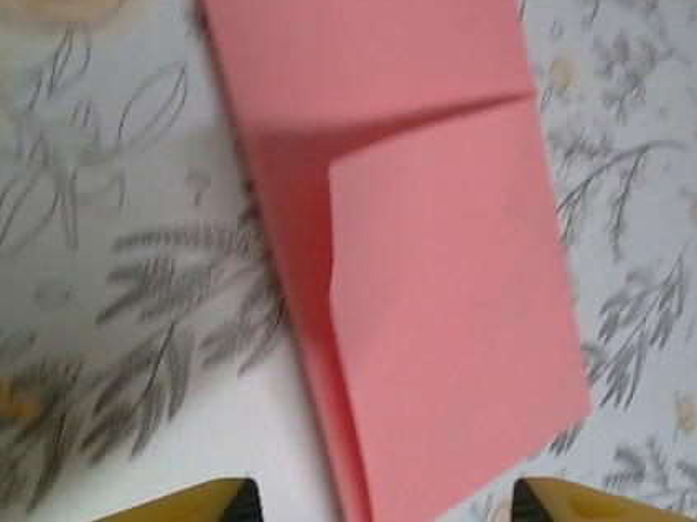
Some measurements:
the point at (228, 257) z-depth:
0.13 m
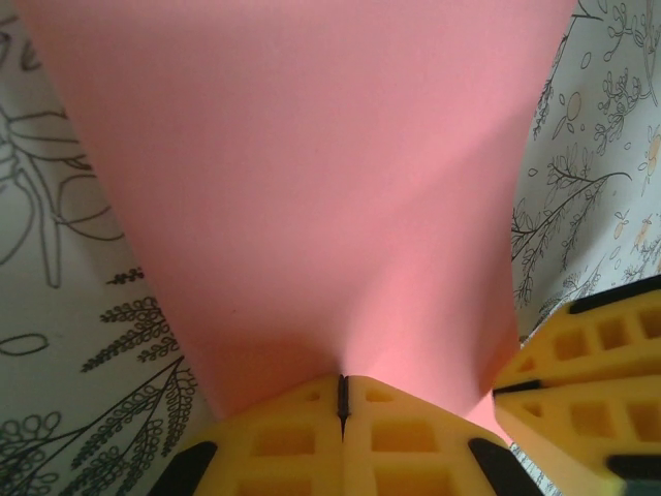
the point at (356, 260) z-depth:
0.09 m
